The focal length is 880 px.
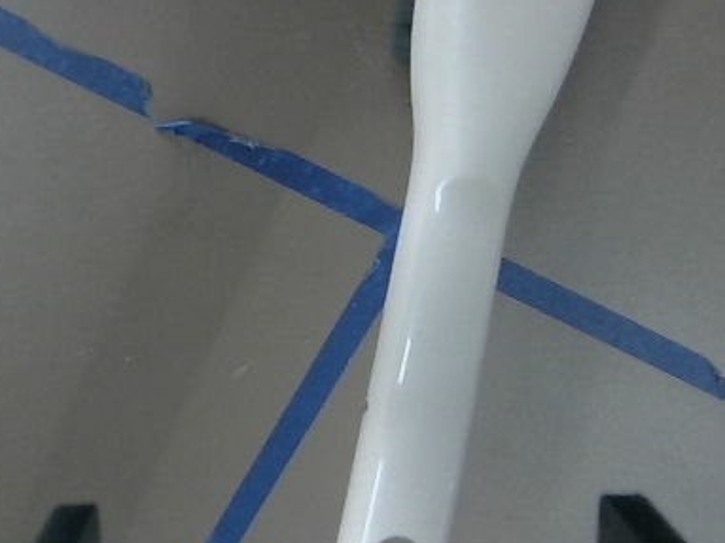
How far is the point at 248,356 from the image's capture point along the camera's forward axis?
0.886ft

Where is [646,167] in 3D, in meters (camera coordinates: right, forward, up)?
(0.080, 0.257, 0.030)

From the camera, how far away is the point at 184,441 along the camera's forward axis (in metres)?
0.279

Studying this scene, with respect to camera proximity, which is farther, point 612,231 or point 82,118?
point 612,231

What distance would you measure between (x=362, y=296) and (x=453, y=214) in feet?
0.270

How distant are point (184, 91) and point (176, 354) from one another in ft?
0.267

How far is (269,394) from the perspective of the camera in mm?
276

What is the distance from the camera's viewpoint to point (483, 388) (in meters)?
0.280

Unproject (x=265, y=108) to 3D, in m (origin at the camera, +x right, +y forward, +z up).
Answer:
(-0.027, 0.242, 0.046)

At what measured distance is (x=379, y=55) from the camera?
0.786 feet

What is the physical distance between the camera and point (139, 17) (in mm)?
230

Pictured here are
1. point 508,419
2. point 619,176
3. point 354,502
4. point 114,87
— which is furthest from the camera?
point 508,419

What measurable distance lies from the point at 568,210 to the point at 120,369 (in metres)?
0.143

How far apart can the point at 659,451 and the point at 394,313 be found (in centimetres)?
14.4

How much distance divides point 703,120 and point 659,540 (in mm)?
151

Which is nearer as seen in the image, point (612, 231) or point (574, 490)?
point (612, 231)

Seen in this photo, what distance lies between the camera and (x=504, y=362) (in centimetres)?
27.7

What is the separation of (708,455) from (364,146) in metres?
0.150

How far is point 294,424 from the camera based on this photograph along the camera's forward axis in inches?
11.03

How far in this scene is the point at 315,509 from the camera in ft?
0.960

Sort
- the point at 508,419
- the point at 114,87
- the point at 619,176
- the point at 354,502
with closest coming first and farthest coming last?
1. the point at 354,502
2. the point at 114,87
3. the point at 619,176
4. the point at 508,419

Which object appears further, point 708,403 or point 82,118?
point 708,403

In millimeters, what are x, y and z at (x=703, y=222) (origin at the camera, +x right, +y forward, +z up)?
(98, 265, 15)
